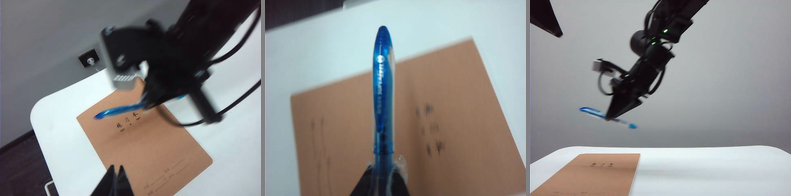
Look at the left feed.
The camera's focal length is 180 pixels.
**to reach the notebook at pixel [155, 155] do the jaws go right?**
yes

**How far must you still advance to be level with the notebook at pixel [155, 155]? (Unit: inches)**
Ignoring sideways offset, the notebook at pixel [155, 155] is ahead of the fingertips along the gripper's pointing direction by 8.2 in.

